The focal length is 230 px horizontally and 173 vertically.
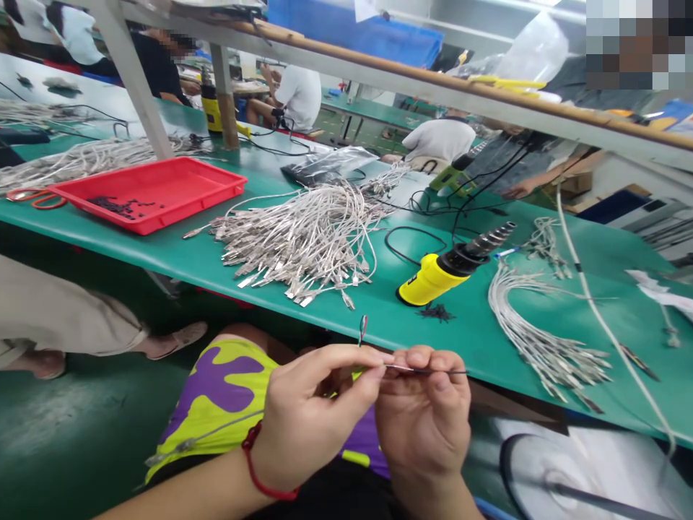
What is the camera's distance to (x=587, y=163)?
319.9cm

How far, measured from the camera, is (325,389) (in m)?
0.199

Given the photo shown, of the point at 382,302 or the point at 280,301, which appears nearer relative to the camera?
the point at 280,301

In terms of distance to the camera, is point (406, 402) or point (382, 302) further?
point (382, 302)

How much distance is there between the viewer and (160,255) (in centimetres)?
46.3

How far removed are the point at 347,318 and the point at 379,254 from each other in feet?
0.883

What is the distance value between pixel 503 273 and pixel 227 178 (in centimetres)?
92.2

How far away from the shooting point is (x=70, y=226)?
18.16 inches

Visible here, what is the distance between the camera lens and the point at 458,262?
1.377 ft

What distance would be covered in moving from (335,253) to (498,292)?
1.558ft

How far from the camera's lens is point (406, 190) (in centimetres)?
103.4

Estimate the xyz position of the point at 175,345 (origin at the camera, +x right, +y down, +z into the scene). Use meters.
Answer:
(-0.721, 0.476, 0.895)

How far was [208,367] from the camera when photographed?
45.8 cm

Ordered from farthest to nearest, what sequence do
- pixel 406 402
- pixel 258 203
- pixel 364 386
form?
pixel 258 203, pixel 406 402, pixel 364 386

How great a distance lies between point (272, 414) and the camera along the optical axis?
15.9 cm

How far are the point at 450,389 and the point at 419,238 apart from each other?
68.1 centimetres

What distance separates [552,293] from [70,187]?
130.7 cm

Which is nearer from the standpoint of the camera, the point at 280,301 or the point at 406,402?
the point at 406,402

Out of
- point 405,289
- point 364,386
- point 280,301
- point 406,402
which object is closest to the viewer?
point 364,386

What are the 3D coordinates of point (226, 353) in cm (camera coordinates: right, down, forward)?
(-27.2, 28.0, 49.2)

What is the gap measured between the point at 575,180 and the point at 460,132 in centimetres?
307.7

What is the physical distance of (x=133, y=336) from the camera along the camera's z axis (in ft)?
2.293

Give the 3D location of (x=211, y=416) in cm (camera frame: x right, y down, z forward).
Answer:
(-22.7, 34.7, 36.3)
